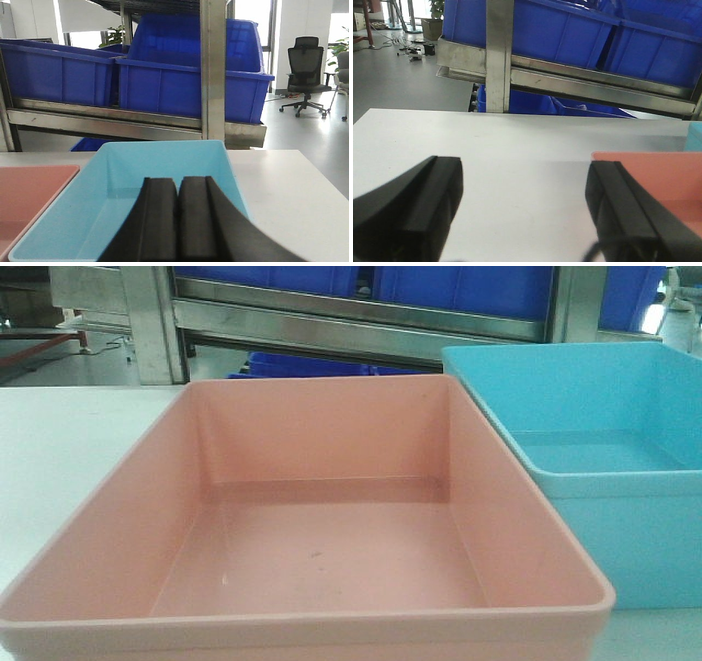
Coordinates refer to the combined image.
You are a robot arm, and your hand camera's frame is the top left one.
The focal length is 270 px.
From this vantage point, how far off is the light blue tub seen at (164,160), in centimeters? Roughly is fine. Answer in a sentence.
The camera is separated from the light blue tub seen at (164,160) by 56 centimeters.
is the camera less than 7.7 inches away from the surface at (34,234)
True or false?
False
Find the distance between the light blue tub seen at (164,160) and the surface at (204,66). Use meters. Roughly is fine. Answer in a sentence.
The segment joining the light blue tub seen at (164,160) and the surface at (204,66) has a length of 0.27 meters.
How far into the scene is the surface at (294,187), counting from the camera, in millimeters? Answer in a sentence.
The distance between the lens and the surface at (294,187) is 572 millimeters.
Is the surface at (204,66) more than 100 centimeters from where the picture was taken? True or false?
False
